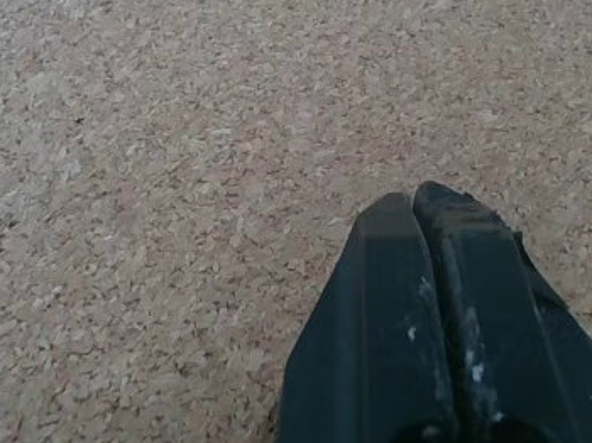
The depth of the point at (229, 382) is 3.7 inches.
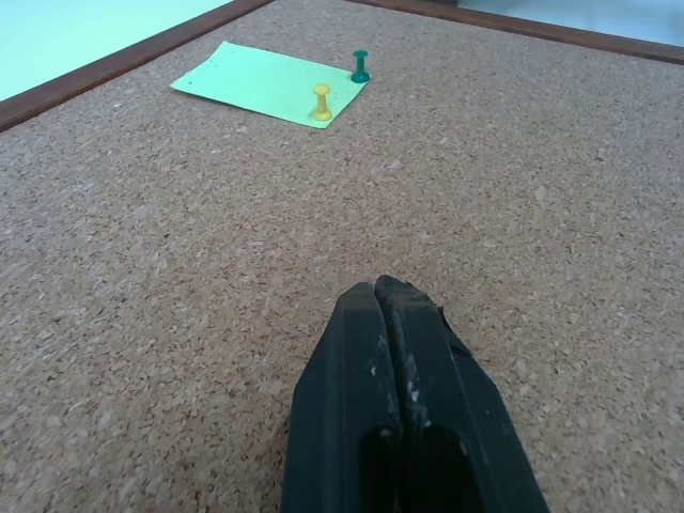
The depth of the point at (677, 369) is 3.8 inches.
